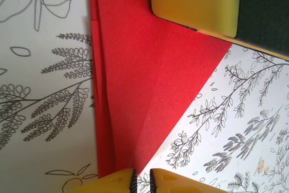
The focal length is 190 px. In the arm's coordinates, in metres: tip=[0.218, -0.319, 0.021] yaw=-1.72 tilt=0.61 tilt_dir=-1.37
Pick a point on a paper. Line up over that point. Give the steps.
Paper: at (142, 87)
Going straight down, the gripper lands at: (135, 169)
Error right in the image ≈ 0.004 m
Error up in the image ≈ 0.044 m
Image right, in the arm's axes = (cos(yaw), sin(yaw)) = (cos(-1.72), sin(-1.72)) = (-0.149, -0.989)
Image up, in the arm's axes = (-sin(yaw), cos(yaw)) = (0.989, -0.149)
Move = error right × image right + error up × image up = 0.004 × (-0.149, -0.989) + 0.044 × (0.989, -0.149) = (0.043, -0.011) m
Goal = tip + move = (0.218, -0.319) + (0.043, -0.011) = (0.261, -0.330) m
Length of the move = √(0.043² + (-0.011)²) = 0.044 m
Lined up before the move (within 0.02 m)? 0.044 ≥ 0.02, so no
